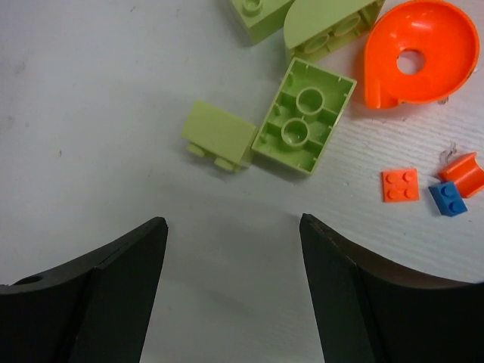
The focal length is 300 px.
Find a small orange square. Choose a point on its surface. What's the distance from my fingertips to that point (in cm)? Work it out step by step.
Where the fingertips would meet: pixel (233, 222), depth ≈ 14.9 cm
Small orange square: pixel (401, 183), depth ≈ 14.8 cm
Ahead = object depth - fingertip depth = 14.8 - 14.9 = -0.1 cm
Right of the fingertips ≈ 8.4 cm
Down from the fingertips ≈ -1.9 cm
Straight-line distance = √(ahead² + right² + down²) = √((-0.1)² + 8.4² + (-1.9)²) = 8.6 cm
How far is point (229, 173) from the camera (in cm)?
16.7
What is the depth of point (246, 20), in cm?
15.0
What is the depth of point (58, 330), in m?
0.063
